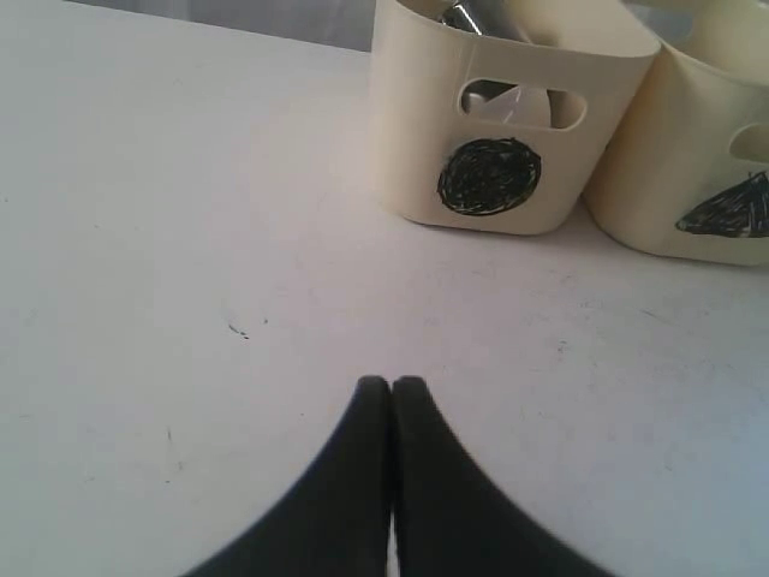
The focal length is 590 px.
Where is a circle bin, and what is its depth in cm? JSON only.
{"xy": [415, 134], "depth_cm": 37.1}
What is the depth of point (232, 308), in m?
0.323
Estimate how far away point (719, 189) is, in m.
0.397
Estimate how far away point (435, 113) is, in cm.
35.6
